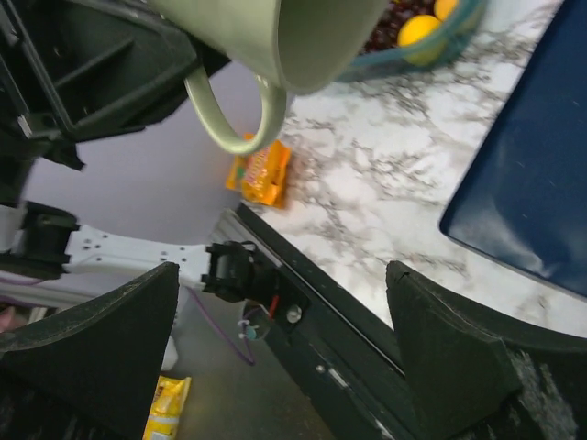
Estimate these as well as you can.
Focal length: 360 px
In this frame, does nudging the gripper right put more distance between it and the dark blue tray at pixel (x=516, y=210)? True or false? false
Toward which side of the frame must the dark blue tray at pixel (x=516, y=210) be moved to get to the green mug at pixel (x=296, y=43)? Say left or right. left
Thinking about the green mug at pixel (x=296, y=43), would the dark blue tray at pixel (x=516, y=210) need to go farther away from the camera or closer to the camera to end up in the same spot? closer
